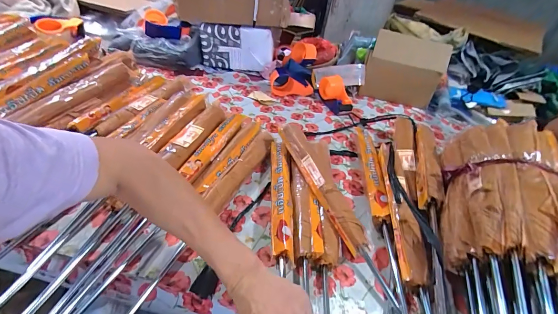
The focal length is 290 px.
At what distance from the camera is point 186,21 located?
3.377 ft

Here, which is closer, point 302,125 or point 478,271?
point 478,271

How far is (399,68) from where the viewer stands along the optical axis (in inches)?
41.04

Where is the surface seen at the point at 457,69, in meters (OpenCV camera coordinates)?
(0.735, -0.361, 1.201)

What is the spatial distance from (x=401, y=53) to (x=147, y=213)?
965 mm

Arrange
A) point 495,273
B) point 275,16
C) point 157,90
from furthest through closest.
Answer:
point 275,16, point 157,90, point 495,273

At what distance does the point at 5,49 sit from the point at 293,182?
830mm

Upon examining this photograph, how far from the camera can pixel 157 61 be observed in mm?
1008

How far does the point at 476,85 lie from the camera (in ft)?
3.904

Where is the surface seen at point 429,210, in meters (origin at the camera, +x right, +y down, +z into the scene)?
(0.286, 0.101, 0.554)

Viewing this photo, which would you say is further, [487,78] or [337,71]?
[487,78]

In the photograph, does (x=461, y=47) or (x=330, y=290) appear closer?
(x=330, y=290)

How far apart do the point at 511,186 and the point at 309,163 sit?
34.3cm

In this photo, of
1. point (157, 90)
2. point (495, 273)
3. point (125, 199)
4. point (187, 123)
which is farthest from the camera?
point (157, 90)

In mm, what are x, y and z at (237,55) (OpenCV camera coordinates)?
(-155, -378, 1084)

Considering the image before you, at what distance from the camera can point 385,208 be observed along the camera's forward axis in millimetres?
570

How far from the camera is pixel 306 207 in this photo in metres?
0.555

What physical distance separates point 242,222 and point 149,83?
20.88 inches

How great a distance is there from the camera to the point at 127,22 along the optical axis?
1093 millimetres

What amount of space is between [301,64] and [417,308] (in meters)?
0.841

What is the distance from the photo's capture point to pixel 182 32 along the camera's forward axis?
41.28 inches

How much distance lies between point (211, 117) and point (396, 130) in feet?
1.812

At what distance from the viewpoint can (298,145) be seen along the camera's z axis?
2.025 ft
